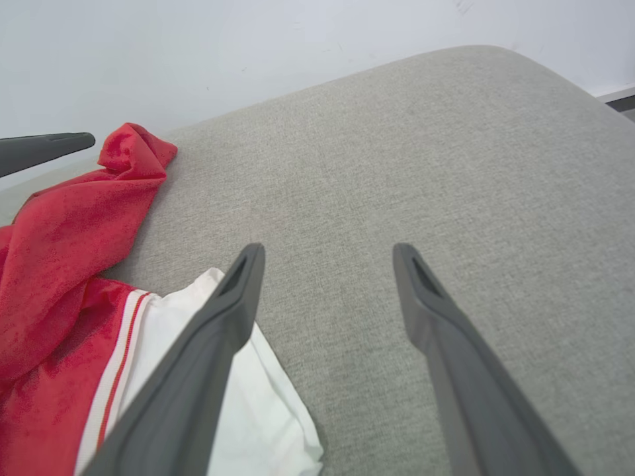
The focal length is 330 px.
Question: What's the 3D distance pixel (61, 223) to pixel (319, 234)? (in inches)
Answer: 6.5 inches

Question: At which pixel can you see the white wall, and how far away, in inches?
Answer: (300, 40), 20.0 inches

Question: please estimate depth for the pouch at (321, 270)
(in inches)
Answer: no pouch in this image

Question: How much farther into the scene does pixel (139, 211) lie than pixel (579, 281)? (in inches)
Answer: 3.8 inches

